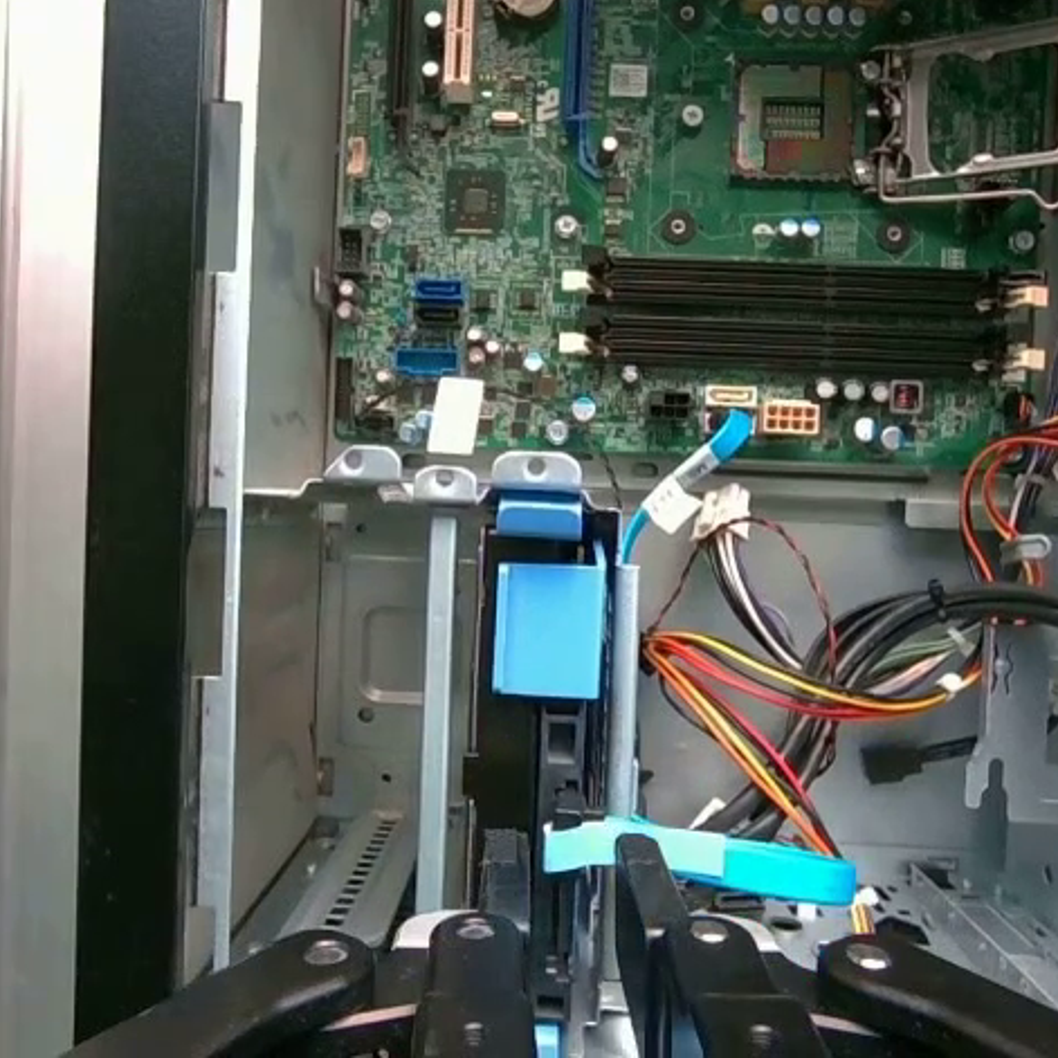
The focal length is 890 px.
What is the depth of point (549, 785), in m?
0.178
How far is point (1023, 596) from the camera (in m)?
0.253
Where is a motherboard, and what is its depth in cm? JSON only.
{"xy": [616, 216], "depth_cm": 30.9}
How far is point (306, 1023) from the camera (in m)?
0.095
